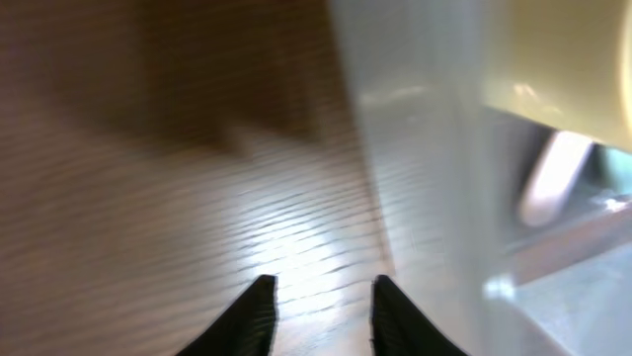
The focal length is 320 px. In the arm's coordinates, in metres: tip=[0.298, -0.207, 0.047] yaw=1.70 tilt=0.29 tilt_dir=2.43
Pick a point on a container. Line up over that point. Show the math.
Container: pixel (425, 178)
Spot straight below the gripper: (289, 219)
Offset right in the picture ≈ 0.068 m
Offset up in the picture ≈ 0.016 m
Picture right, in the arm's axes = (cos(yaw), sin(yaw)) = (cos(1.70), sin(1.70)) = (-0.129, 0.992)
Picture up, in the arm's axes = (-sin(yaw), cos(yaw)) = (-0.992, -0.129)
Move = offset right * picture right + offset up * picture up = 0.068 * (-0.129, 0.992) + 0.016 * (-0.992, -0.129) = (-0.025, 0.065) m
Target = tip + move = (0.298, -0.207) + (-0.025, 0.065) = (0.273, -0.142) m
Length of the move = sqrt((-0.025)^2 + 0.065^2) = 0.070 m
Lined up already (within 0.02 m)? 0.070 >= 0.02, so no
